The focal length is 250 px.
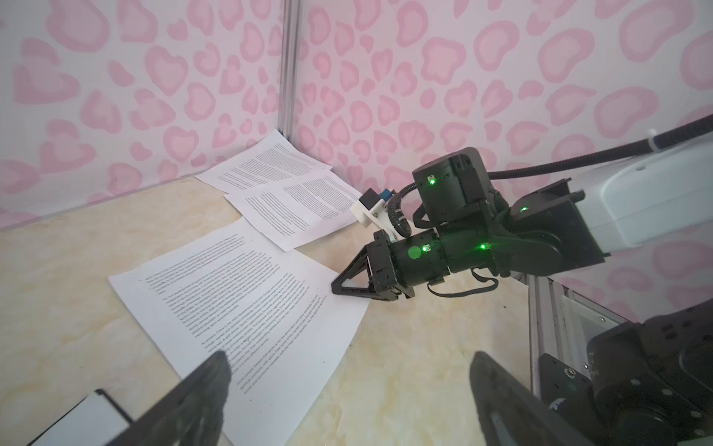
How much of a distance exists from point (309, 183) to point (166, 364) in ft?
1.463

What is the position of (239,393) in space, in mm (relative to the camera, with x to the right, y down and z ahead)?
(-115, 171, 266)

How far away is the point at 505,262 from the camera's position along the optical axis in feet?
0.777

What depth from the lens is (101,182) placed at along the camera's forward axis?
44.8 cm

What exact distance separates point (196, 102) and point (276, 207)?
0.881 ft

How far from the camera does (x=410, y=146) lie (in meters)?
0.608

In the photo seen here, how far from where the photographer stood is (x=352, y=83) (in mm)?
622

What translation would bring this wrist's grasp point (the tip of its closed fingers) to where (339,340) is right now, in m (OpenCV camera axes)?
(-0.009, 0.098, 0.242)

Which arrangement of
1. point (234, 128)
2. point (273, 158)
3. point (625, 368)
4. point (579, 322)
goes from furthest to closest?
point (273, 158) → point (234, 128) → point (579, 322) → point (625, 368)

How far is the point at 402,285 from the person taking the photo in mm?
290

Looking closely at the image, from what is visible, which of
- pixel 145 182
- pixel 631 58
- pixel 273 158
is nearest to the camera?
pixel 631 58

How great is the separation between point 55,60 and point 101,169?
6.20 inches

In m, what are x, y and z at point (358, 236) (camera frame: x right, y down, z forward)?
(0.023, 0.027, 0.514)

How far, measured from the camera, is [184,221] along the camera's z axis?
440mm

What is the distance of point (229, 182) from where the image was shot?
560 mm

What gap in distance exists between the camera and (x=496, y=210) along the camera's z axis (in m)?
0.265

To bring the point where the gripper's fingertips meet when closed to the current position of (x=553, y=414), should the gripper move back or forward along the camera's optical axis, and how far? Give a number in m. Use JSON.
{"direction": "back", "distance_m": 0.030}

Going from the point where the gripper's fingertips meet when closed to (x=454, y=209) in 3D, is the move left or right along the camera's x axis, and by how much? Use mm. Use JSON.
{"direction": "right", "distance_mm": 112}

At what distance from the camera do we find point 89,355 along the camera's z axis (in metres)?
0.262

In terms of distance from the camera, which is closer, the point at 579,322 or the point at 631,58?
the point at 631,58

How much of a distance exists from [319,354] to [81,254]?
0.358 metres

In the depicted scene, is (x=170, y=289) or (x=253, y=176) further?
(x=253, y=176)

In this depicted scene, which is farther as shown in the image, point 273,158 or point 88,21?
point 273,158

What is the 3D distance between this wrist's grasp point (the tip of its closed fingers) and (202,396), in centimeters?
4.7

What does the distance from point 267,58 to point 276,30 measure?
6.3cm

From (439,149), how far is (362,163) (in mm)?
206

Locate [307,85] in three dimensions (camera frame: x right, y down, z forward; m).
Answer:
(-0.109, -0.354, 0.687)
